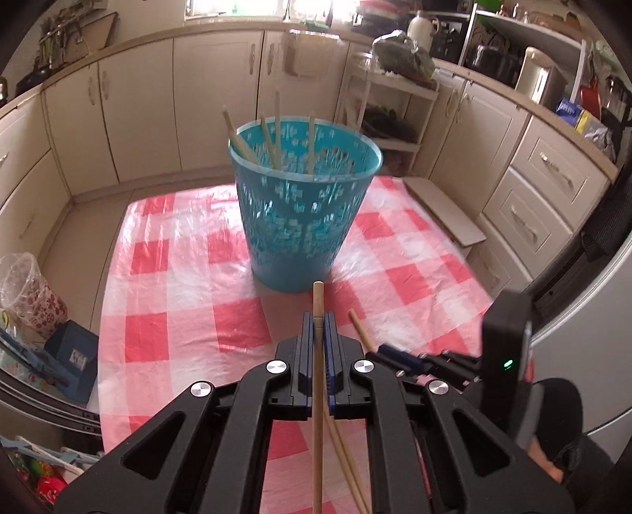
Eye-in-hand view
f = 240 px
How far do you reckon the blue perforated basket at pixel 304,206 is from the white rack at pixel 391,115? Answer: About 1.053 meters
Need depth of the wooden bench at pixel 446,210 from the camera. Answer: About 0.783 meters
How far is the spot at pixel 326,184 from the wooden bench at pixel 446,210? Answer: About 0.795 meters
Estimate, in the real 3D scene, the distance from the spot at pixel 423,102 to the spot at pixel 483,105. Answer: About 0.339 meters
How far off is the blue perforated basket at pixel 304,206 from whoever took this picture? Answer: About 0.171 meters
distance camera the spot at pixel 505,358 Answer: About 0.093 meters
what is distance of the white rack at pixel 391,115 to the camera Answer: About 0.945 meters
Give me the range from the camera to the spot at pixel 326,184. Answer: About 0.157 meters
